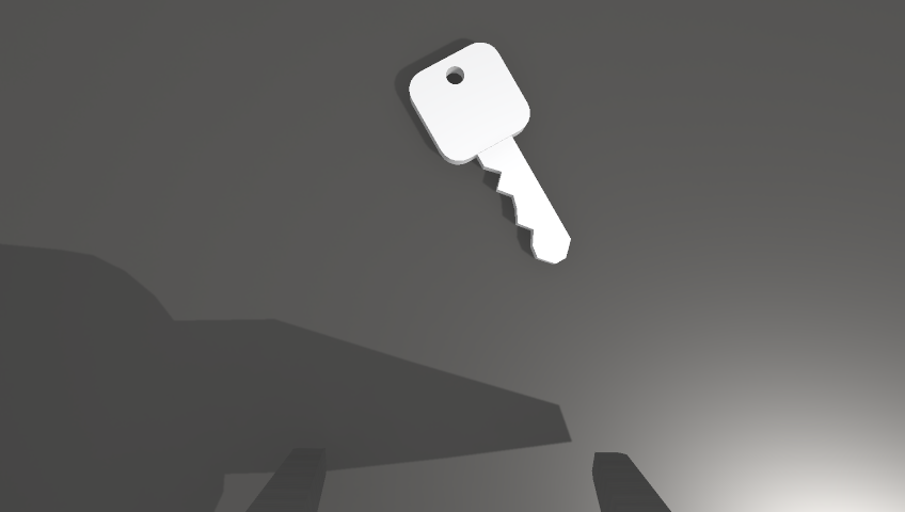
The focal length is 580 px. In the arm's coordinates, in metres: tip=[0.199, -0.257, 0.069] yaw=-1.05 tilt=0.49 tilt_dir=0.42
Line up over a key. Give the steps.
Key: pixel (488, 136)
Spot straight below the gripper: (457, 448)
Error right in the picture ~ 0.005 m
Error up in the picture ~ 0.067 m
Picture right, in the arm's axes = (cos(yaw), sin(yaw)) = (cos(-1.05), sin(-1.05)) = (0.498, -0.867)
Picture up, in the arm's axes = (-sin(yaw), cos(yaw)) = (0.867, 0.498)
Move = error right * picture right + error up * picture up = 0.005 * (0.498, -0.867) + 0.067 * (0.867, 0.498) = (0.061, 0.029) m
New position = tip + move = (0.199, -0.257) + (0.061, 0.029) = (0.260, -0.228) m
Distance to move = sqrt(0.061**2 + 0.029**2) = 0.068 m
Lined up to begin with (within 0.02 m)? 0.068 >= 0.02, so no
